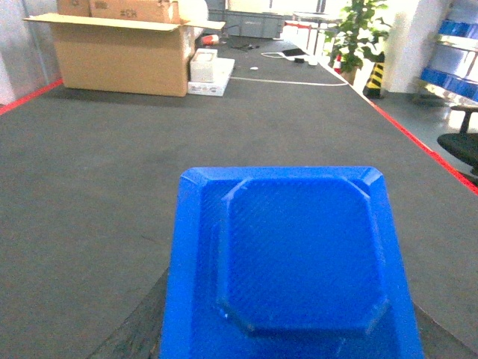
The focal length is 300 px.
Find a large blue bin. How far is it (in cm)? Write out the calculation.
Location: (256, 280)
Endpoints: (170, 263), (402, 263)
Span in pixels = 402 - 170 = 232 px
Real span ≈ 5.0 cm
Depth = focal length × real span / span in pixels = 300 × 5.0 / 232 = 6.5 cm
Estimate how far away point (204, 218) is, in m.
0.07
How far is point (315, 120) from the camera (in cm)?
105.8
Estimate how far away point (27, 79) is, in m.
1.07
